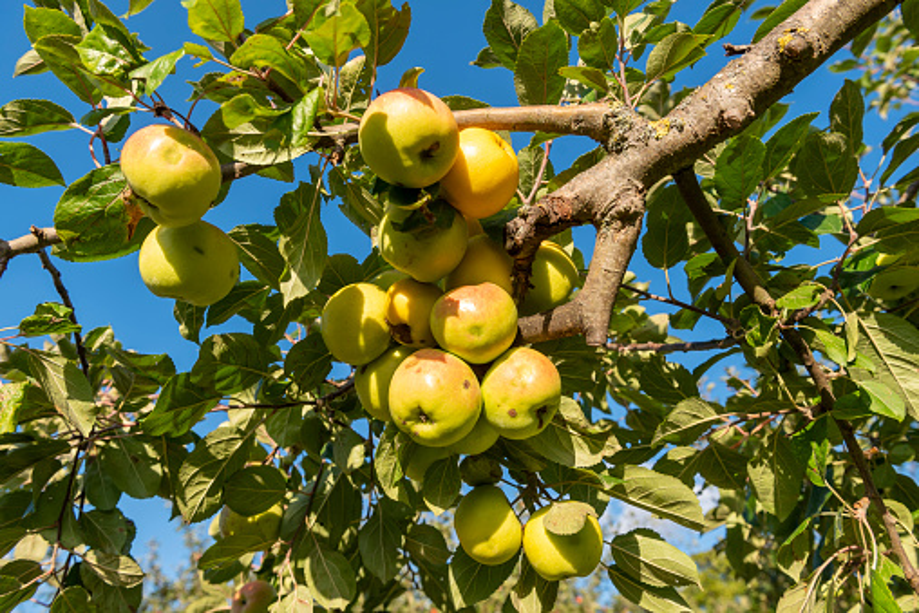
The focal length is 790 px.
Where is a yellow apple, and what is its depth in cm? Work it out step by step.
Pixel: (170, 174)
Edges: (138, 131), (203, 214)
Apparent size = sqrt((203 - 138)**2 + (214 - 131)**2) = 105 px
Actual size ~ 7.1 cm
Depth = focal length * actual size / apparent size = 790 * 7.1 / 105 = 53.4 cm
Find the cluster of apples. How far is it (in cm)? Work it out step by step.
Pixel: (454, 324)
Edges: (400, 89), (509, 559)
Apparent size = sqrt((509 - 400)**2 + (559 - 89)**2) = 482 px
Actual size ~ 34.4 cm
Depth = focal length * actual size / apparent size = 790 * 34.4 / 482 = 56.4 cm
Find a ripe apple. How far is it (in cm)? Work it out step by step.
Pixel: (409, 138)
Edges: (369, 105), (447, 170)
Apparent size = sqrt((447 - 369)**2 + (170 - 105)**2) = 102 px
Actual size ~ 6.6 cm
Depth = focal length * actual size / apparent size = 790 * 6.6 / 102 = 51.1 cm
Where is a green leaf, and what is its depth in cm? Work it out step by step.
Pixel: (301, 241)
Edges: (299, 297), (303, 183)
Apparent size = sqrt((303 - 299)**2 + (297 - 183)**2) = 114 px
Actual size ~ 8.5 cm
Depth = focal length * actual size / apparent size = 790 * 8.5 / 114 = 58.9 cm
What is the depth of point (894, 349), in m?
0.678
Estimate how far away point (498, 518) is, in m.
0.612
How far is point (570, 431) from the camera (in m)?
0.619
